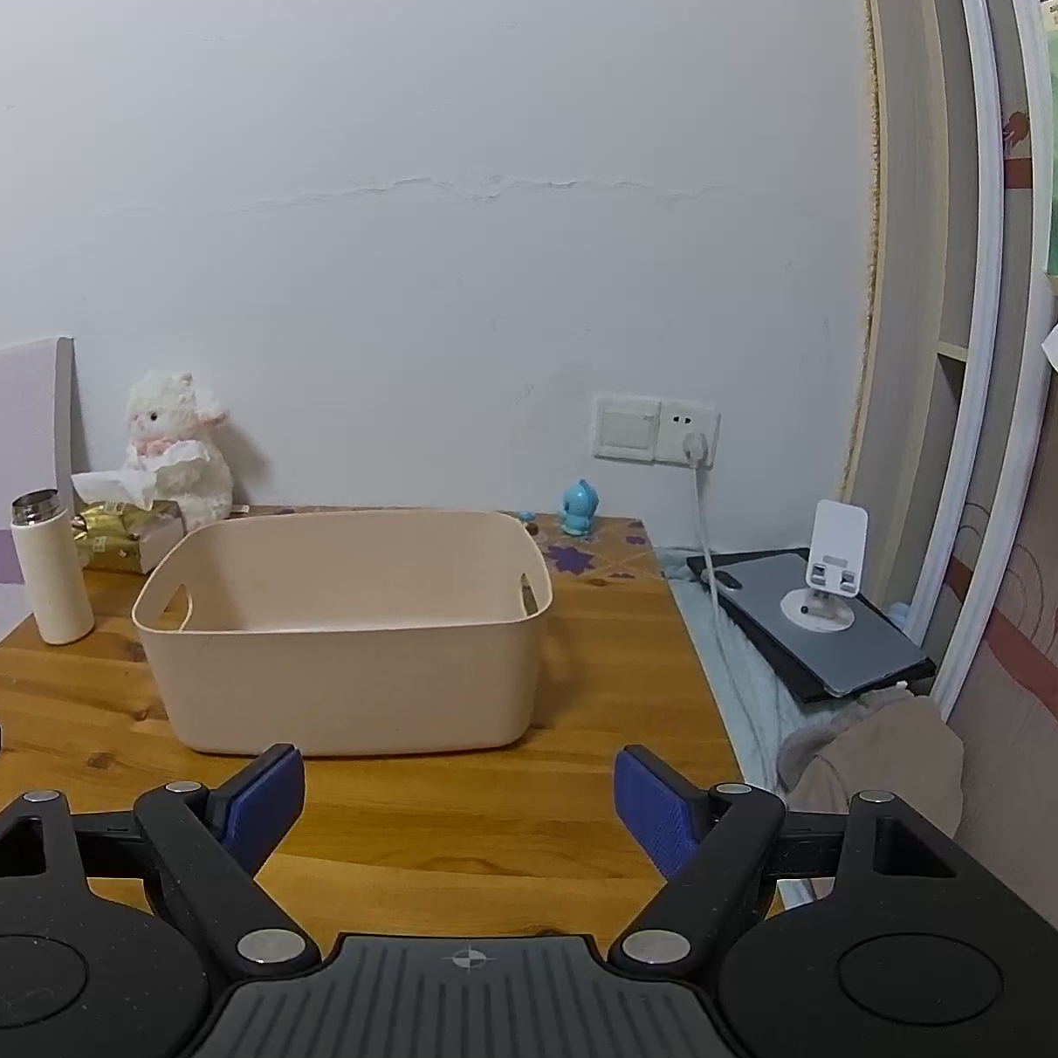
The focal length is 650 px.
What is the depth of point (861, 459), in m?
0.81
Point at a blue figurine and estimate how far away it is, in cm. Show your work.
Pixel: (581, 499)
Endpoints: (571, 535), (585, 480)
Size in pixels = sqrt((585 - 571)^2 + (535 - 480)^2) = 57 px
Physical size ≈ 7.4 cm
Depth = focal length * physical size / size in pixels = 650 * 7.4 / 57 = 84.4 cm
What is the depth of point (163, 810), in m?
0.08
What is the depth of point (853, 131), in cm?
59.3
